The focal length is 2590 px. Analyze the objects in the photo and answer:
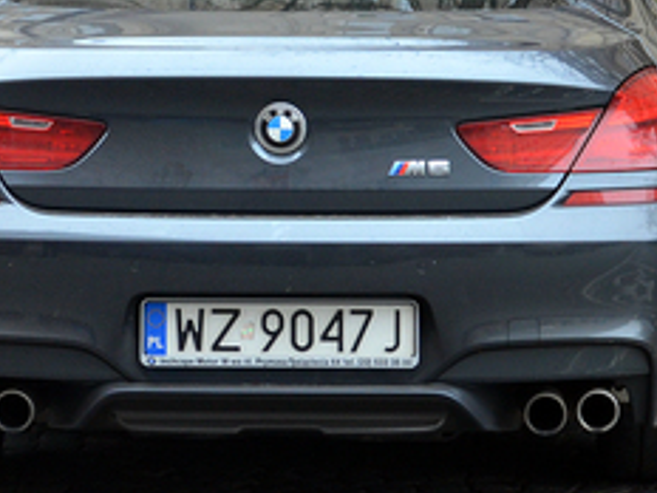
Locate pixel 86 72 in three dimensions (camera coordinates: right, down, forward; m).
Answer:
(-0.49, -0.35, 5.20)

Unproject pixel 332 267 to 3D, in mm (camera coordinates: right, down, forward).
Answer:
(8, 42, 5170)

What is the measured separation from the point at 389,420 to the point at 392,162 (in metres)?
0.53

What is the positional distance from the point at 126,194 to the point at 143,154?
3.4 inches

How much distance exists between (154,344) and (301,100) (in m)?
0.57

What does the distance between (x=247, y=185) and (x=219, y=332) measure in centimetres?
30

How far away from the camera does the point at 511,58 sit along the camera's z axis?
17.3 feet

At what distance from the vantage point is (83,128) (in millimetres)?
5230

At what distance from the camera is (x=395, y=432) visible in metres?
5.31

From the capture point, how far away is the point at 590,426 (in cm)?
539

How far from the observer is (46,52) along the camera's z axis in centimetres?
528

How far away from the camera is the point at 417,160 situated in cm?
520

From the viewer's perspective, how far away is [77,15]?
5576 mm

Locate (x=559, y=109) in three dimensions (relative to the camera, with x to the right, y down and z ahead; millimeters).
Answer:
(466, -278, 5230)

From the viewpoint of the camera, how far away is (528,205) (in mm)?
5226

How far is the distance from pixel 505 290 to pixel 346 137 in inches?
17.4

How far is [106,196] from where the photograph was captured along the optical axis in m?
5.23

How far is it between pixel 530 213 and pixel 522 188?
0.05 meters
